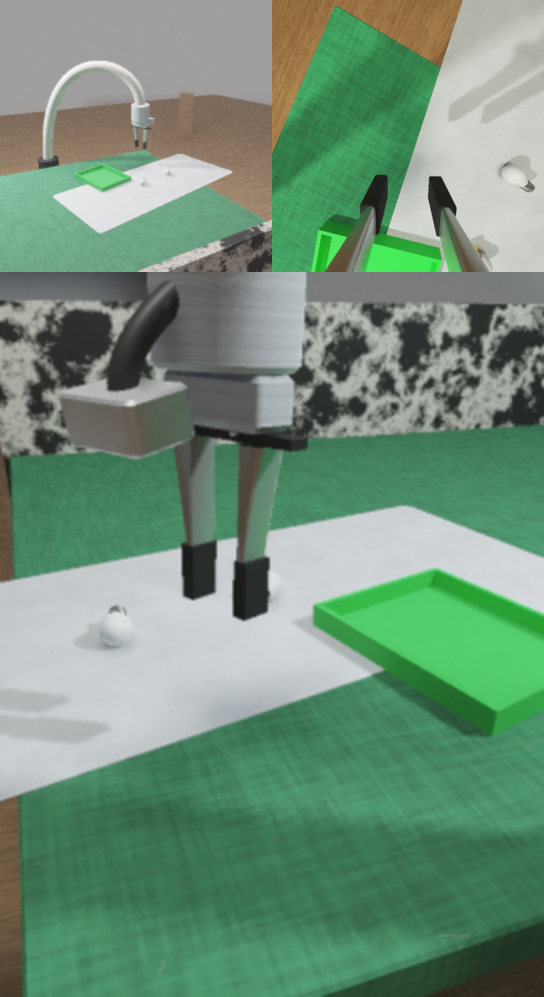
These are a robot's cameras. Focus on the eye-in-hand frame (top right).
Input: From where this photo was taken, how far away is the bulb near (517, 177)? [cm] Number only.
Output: 16.0
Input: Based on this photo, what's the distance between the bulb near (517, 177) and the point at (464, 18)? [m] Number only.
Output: 0.208
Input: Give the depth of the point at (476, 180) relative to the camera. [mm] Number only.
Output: 187
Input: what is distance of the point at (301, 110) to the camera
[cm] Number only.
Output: 18.3
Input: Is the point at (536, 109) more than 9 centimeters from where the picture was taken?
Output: Yes.
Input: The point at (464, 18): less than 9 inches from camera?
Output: Yes.
